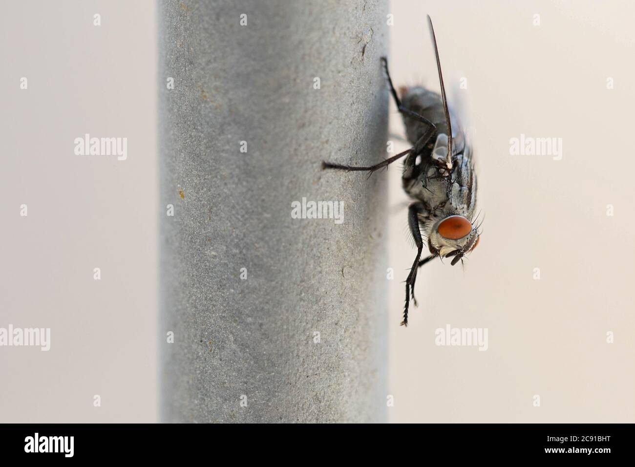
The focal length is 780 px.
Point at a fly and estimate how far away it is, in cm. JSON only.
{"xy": [433, 176], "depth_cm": 4.0}
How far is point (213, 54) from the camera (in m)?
0.033
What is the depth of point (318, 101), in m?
0.033
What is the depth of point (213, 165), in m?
0.034
